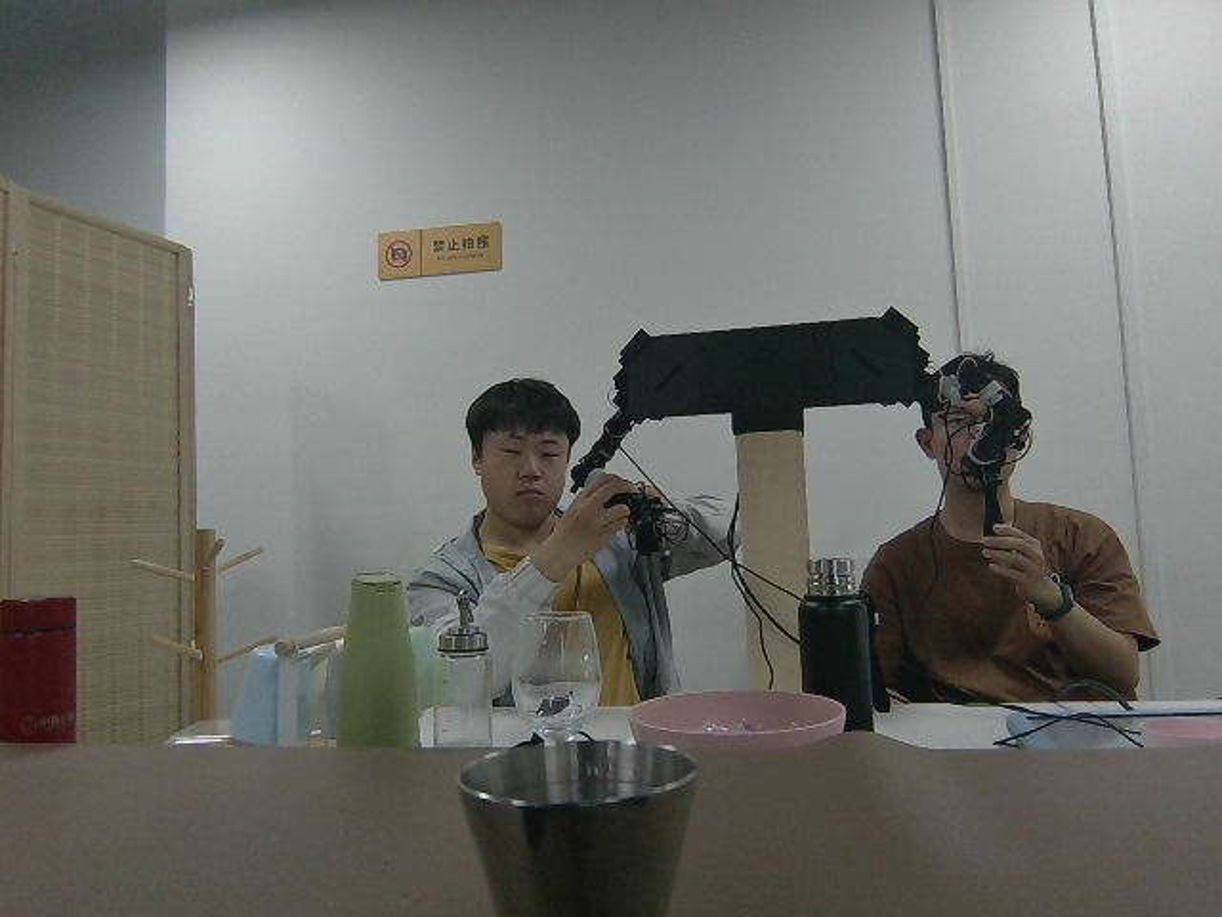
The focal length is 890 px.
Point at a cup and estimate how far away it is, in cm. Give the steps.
Pixel: (579, 822)
Opposite edges: (472, 829), (684, 829)
Span in pixels = 684 − 472 = 212 px
Real span ≈ 4.0 cm
Depth = focal length × real span / span in pixels = 890 × 4.0 / 212 = 16.8 cm
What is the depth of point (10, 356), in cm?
157.8
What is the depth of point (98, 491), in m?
1.757
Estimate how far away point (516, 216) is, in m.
2.726
